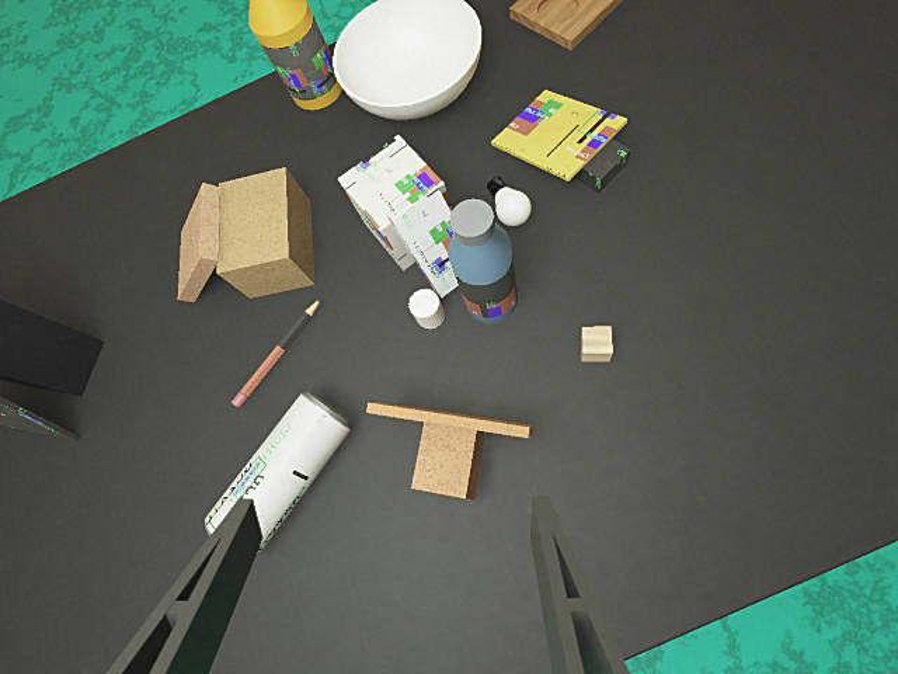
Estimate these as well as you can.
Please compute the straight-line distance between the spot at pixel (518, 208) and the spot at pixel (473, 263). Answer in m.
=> Around 0.13 meters
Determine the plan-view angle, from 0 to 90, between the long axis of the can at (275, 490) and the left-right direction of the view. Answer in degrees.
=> Around 54°
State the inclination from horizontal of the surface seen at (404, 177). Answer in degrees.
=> Around 0°
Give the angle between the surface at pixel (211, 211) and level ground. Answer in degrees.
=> Around 47°
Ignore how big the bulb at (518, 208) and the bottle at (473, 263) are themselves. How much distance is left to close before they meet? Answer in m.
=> Around 0.05 meters
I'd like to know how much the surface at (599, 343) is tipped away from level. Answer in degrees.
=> Around 0°
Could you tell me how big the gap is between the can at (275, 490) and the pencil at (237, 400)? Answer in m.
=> Around 0.06 meters
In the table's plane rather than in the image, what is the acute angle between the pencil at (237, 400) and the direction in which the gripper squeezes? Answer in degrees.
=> Around 53°
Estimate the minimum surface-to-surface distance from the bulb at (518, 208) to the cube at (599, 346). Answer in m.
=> Around 0.12 meters
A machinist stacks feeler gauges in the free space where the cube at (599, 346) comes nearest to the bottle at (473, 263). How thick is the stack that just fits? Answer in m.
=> Around 0.06 meters
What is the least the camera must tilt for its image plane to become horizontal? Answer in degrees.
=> Around 22°
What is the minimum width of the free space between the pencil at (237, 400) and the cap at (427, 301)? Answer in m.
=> Around 0.10 meters
